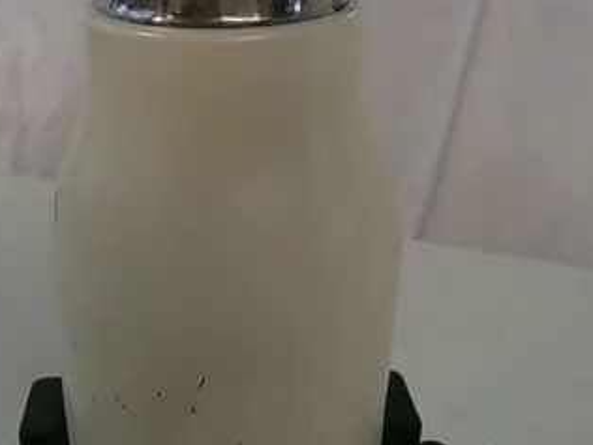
Please compare the point at 434,102 and the point at 443,357 and say which is nearer to the camera.
Answer:
The point at 443,357.
Looking from the camera, how much further away is the point at 456,104 than the point at 231,273?
Answer:
0.361 m.
Check if the point at 550,314 is closer to camera than the point at 269,245. Return a boolean.
Answer:
False
camera to the point at 535,113 distance pls
Answer:
0.472 m.
